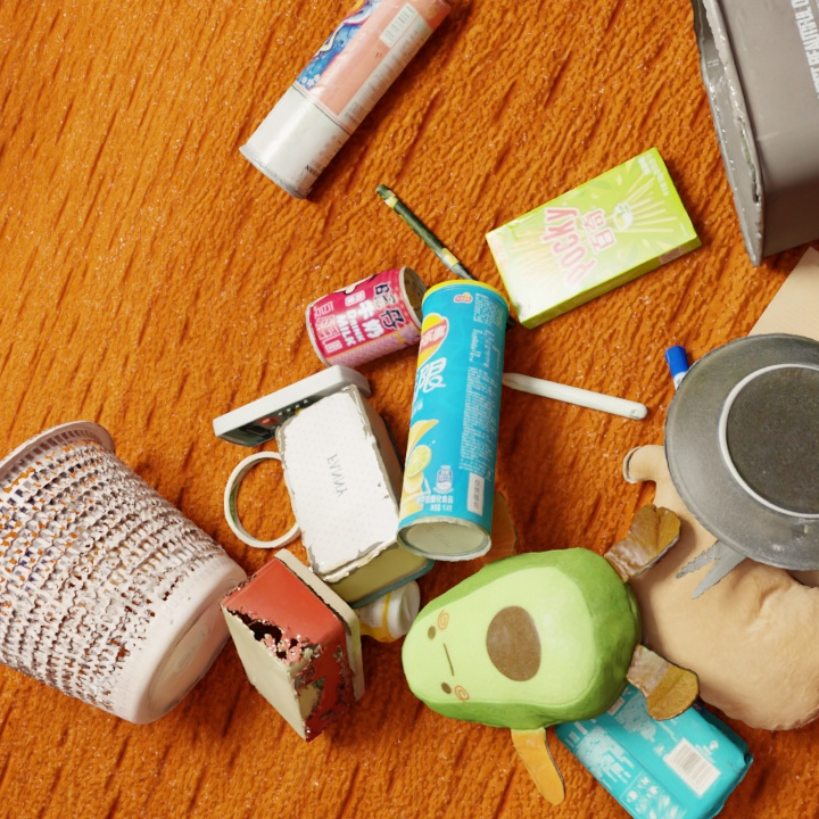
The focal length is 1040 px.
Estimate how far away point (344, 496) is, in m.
0.81
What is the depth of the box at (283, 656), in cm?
80.9
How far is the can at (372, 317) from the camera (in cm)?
88.6
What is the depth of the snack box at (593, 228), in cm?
84.4
